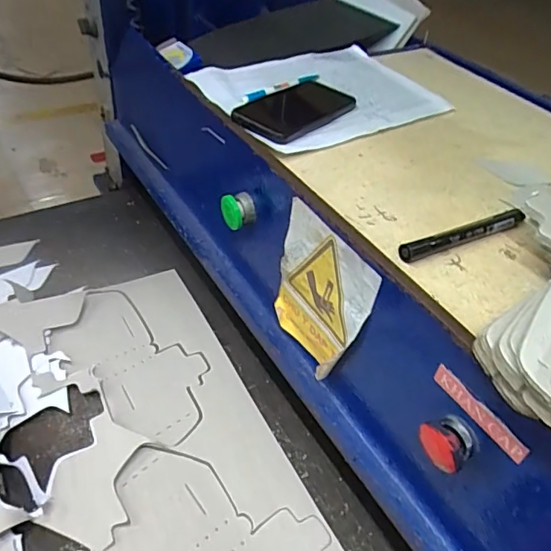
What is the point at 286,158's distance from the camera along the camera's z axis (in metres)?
0.53

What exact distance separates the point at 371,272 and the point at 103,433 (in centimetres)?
39.9

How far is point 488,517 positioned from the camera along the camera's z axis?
38.5 centimetres

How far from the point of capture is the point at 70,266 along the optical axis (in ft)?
2.71

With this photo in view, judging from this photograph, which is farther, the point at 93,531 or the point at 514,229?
the point at 93,531

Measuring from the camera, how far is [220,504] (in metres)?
0.57

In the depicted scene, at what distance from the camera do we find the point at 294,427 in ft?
2.14

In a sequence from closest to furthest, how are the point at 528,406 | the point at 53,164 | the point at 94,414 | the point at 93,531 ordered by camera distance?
the point at 528,406 → the point at 93,531 → the point at 94,414 → the point at 53,164

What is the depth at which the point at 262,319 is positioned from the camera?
1.988 ft

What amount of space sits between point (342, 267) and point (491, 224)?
0.14 m

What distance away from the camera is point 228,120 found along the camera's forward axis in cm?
55.6

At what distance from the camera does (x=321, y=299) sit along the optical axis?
1.622ft

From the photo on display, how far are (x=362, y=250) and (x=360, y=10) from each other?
78.8 cm

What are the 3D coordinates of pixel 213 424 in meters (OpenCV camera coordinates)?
(-0.080, 0.191, 0.640)

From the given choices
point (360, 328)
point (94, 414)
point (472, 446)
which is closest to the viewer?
point (472, 446)

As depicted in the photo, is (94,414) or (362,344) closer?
(362,344)

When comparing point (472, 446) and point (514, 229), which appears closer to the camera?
point (472, 446)

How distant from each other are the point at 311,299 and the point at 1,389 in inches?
16.24

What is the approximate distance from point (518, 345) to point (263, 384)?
45.1 centimetres

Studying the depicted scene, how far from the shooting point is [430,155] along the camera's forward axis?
565 mm

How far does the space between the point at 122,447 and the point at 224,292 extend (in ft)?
0.73

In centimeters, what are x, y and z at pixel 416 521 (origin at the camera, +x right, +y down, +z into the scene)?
(12.7, 22.1, 44.8)

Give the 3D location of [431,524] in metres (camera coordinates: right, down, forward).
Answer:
(0.140, 0.224, 0.449)
